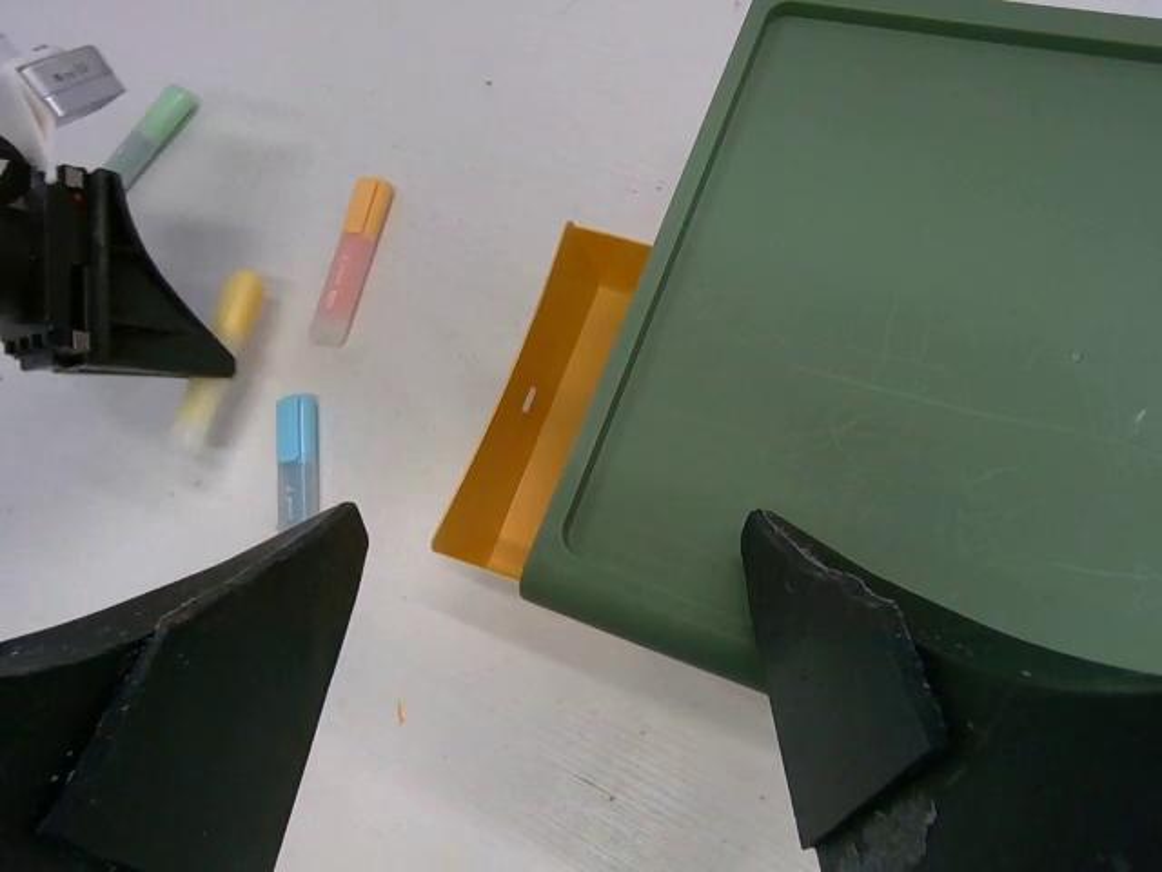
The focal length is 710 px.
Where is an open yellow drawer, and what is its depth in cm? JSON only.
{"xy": [545, 400], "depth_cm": 39.8}
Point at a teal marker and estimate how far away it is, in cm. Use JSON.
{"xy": [157, 131], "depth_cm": 52.5}
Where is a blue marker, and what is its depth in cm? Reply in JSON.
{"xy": [296, 455], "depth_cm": 42.3}
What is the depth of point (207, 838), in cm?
8.9
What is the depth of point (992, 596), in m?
0.15
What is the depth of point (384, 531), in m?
0.41
